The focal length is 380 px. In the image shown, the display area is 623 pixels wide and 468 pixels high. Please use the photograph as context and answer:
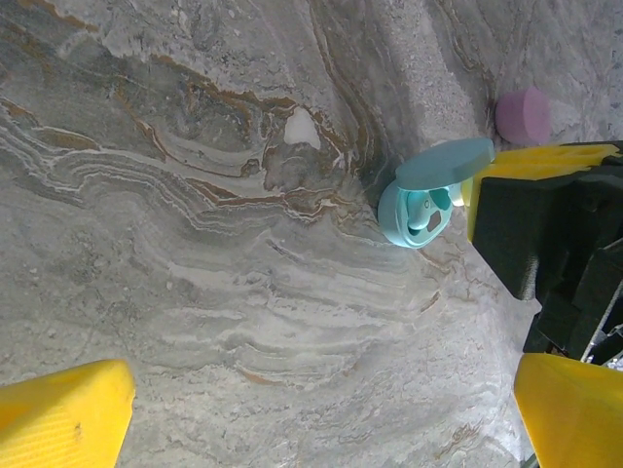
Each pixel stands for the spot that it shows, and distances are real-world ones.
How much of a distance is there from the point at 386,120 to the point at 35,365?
0.629 ft

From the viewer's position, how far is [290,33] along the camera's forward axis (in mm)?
169

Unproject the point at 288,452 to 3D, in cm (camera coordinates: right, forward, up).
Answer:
(-1.3, 18.0, -10.4)

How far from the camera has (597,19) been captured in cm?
49.1

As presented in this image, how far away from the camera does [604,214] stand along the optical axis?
128mm

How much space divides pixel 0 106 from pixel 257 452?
0.159 m

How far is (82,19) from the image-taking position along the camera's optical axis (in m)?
0.116

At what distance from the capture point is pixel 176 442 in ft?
0.470

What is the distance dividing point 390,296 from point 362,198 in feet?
0.208

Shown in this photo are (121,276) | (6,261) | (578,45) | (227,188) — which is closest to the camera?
(6,261)

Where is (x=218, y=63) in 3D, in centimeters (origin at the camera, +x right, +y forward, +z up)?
(-3.8, 14.7, 6.6)

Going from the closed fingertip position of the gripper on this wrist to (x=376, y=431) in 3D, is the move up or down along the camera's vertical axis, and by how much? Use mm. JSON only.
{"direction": "down", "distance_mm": 81}

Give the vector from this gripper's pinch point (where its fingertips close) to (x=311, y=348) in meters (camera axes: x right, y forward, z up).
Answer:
(-0.004, 0.094, -0.021)

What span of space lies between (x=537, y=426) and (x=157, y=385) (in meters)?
0.120

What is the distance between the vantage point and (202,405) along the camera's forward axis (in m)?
0.150

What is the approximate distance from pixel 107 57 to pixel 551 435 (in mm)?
159

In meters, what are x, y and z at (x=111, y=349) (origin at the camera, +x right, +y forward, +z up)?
(-0.069, 0.127, -0.038)

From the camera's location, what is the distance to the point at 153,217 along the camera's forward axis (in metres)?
0.134

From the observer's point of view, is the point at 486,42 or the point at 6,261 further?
the point at 486,42

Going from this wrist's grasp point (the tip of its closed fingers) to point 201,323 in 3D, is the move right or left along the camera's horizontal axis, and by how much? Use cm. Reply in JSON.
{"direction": "left", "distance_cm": 4.6}

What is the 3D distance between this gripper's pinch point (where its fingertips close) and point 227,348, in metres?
0.074

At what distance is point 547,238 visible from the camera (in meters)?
0.147

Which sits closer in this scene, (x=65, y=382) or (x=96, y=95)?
(x=65, y=382)

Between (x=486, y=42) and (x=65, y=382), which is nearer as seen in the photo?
(x=65, y=382)

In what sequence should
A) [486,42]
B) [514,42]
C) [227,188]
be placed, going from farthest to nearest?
[514,42], [486,42], [227,188]

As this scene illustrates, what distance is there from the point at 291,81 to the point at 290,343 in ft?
0.392

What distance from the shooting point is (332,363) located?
19.7 centimetres
